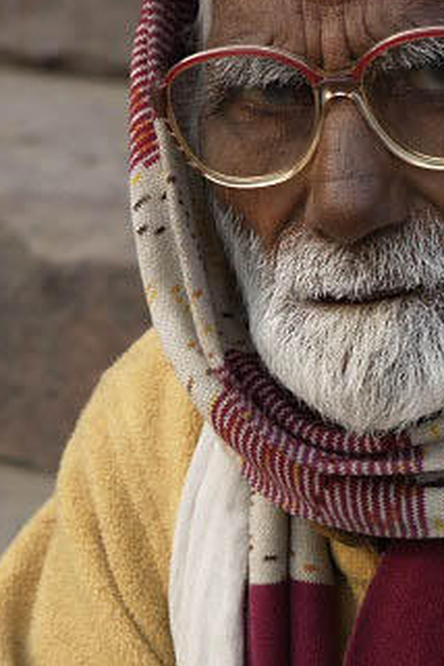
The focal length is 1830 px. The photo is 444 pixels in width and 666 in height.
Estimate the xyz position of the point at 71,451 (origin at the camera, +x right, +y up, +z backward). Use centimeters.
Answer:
(-17, -14, -211)

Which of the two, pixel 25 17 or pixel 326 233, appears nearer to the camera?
pixel 326 233

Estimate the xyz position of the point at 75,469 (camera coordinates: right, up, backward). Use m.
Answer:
(-0.16, -0.15, -2.07)

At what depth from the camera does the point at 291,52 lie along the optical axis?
1777 mm

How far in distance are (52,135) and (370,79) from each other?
7.87ft

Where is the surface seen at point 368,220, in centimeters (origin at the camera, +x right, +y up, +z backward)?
(14, 10, -172)

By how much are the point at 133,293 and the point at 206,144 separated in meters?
1.46

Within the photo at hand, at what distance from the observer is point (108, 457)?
2.05 metres

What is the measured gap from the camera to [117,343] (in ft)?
11.0

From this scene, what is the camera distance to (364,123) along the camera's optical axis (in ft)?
5.72

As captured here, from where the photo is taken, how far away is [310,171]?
5.79 feet

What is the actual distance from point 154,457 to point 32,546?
19cm

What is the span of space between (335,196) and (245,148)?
0.47 feet

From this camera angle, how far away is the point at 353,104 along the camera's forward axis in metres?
1.74

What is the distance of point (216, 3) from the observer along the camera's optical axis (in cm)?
188

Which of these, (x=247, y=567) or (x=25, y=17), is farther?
(x=25, y=17)

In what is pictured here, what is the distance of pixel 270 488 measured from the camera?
1.83 m

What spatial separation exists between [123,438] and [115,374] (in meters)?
0.13

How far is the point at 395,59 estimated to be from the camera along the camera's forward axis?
1.72 m

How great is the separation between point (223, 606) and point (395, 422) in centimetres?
31
